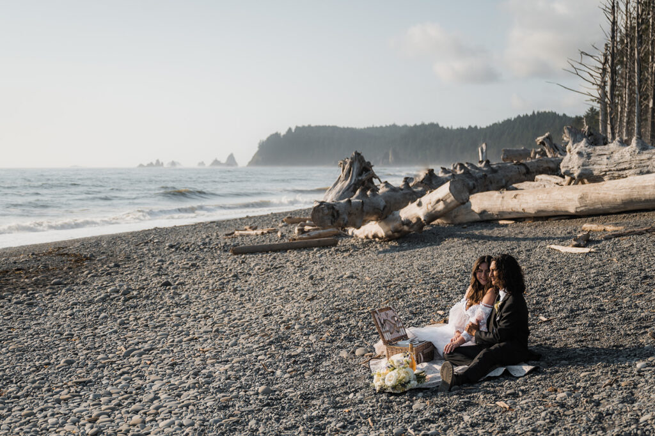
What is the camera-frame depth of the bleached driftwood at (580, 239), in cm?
813.3
